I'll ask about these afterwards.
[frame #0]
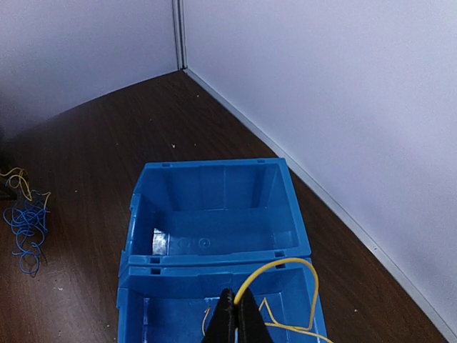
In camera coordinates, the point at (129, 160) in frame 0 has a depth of 493 mm.
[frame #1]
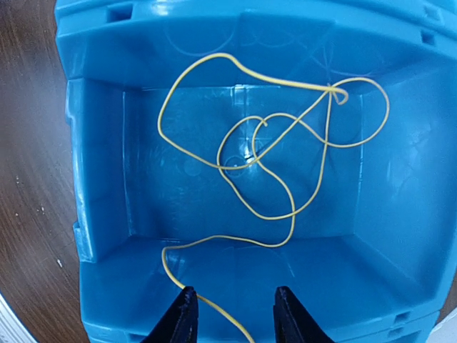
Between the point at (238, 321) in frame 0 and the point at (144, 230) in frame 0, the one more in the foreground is the point at (238, 321) in frame 0.
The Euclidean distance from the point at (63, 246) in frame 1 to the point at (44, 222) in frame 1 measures 33 mm.
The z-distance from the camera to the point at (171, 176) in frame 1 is 191 mm.
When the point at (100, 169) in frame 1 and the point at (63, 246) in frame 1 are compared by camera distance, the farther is the point at (63, 246) in frame 1.
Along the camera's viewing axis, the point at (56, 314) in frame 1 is 213 mm out.
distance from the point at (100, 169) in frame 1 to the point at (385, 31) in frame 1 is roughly 184 mm
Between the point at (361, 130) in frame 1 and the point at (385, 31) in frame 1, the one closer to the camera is the point at (385, 31) in frame 1.
